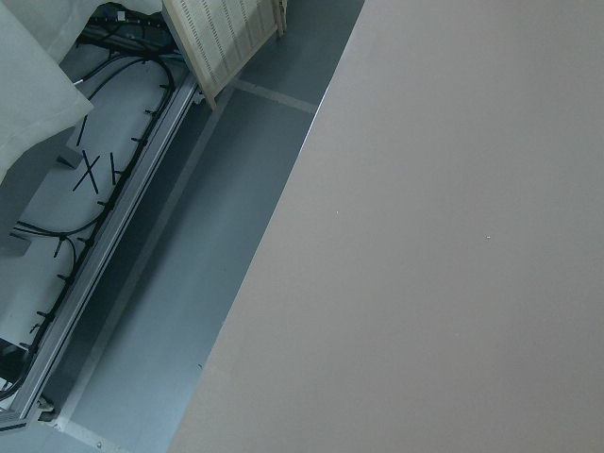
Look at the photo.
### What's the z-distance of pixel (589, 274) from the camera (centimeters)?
45.4 centimeters.

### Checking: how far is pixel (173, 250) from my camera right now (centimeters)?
136.0 centimeters.

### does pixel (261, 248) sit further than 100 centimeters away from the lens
Nope.

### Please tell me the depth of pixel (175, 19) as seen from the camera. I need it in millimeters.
1127 millimeters.

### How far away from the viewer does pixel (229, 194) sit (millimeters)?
1401 millimeters.

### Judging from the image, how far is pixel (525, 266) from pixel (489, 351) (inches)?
3.9 inches.

